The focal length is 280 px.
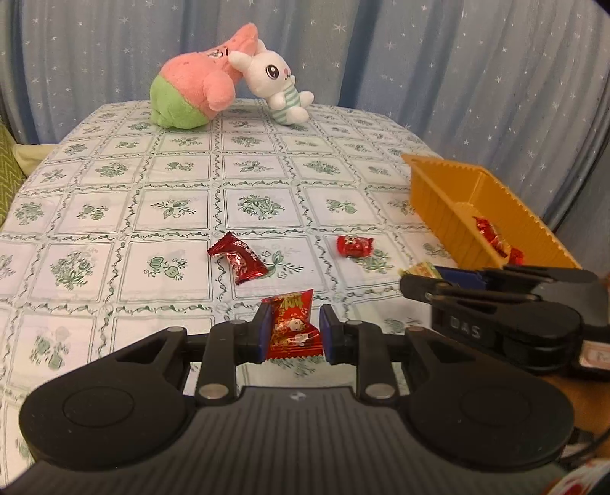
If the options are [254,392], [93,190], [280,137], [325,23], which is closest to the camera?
[254,392]

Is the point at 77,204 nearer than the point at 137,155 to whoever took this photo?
Yes

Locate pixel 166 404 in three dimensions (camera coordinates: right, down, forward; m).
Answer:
(-0.029, 0.037, 0.052)

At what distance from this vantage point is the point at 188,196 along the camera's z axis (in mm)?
315

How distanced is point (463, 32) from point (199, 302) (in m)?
0.982

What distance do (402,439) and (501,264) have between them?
0.254 meters

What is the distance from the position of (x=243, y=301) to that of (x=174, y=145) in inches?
11.78

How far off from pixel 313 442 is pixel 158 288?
0.212 m

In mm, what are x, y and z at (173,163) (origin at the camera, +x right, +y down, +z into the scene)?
(-170, -107, 358)

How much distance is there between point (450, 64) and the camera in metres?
0.670

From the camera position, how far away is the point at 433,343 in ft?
0.273

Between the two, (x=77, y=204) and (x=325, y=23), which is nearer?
(x=77, y=204)

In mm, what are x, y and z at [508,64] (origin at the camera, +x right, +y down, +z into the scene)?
(680, -567, 587)

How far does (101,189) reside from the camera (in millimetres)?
293

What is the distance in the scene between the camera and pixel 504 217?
38.1 centimetres

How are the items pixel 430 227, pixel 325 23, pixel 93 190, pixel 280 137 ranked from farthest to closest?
pixel 325 23
pixel 280 137
pixel 430 227
pixel 93 190

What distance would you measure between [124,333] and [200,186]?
0.678 feet

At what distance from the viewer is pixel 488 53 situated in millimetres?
599

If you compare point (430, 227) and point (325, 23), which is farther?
point (325, 23)

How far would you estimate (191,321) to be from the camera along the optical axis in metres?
0.204

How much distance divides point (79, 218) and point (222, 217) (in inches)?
6.74

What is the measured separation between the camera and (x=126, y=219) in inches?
10.57

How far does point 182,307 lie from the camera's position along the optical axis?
0.211 metres
